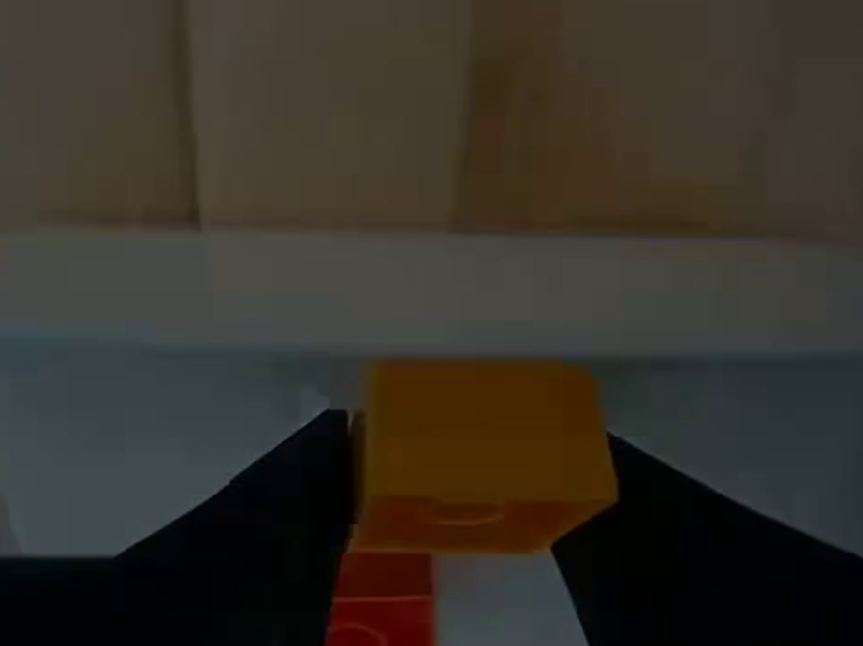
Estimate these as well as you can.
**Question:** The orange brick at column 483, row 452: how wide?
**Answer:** ~3.1 cm.

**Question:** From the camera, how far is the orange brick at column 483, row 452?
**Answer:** ~7.3 cm.

